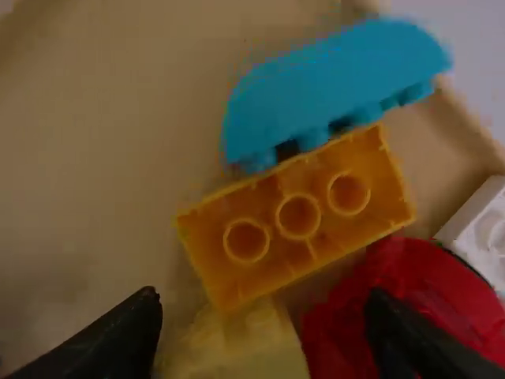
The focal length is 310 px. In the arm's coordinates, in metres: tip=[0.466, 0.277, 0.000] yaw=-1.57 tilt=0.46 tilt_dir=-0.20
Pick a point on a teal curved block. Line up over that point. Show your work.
Teal curved block: pixel (339, 82)
Where the gripper would land: (260, 304)
Gap right in the picture ≈ 0.019 m
Gap up in the picture ≈ 0.063 m
Picture right, in the arm's axes = (cos(yaw), sin(yaw)) = (cos(-1.57), sin(-1.57)) = (0.001, -1.000)
Picture up, in the arm's axes = (-sin(yaw), cos(yaw)) = (1.000, 0.001)
Move = gap right × picture right + gap up × picture up = 0.019 × (0.001, -1.000) + 0.063 × (1.000, 0.001) = (0.063, -0.019) m
Target = tip + move = (0.466, 0.277) + (0.063, -0.019) = (0.529, 0.258) m
Distance to move = √(0.063² + (-0.019)²) = 0.066 m
Lined up to begin with (within 0.02 m)? 0.066 ≥ 0.02, so no
